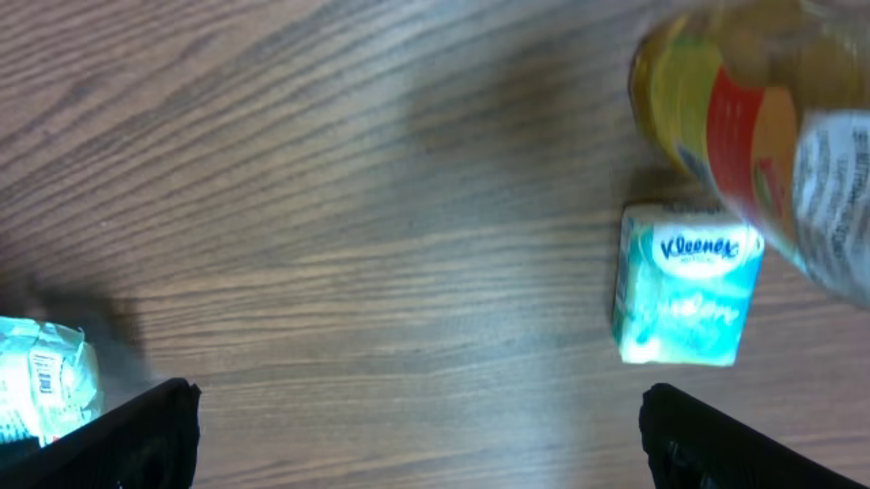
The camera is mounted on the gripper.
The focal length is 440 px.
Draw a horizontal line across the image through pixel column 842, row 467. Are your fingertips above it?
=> yes
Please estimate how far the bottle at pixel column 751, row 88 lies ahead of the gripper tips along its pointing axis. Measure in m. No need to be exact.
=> 0.03
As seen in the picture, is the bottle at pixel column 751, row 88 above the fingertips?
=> yes
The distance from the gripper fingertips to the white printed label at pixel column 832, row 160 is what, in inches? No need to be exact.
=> 3
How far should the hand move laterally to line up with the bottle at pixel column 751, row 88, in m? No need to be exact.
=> right by 0.07
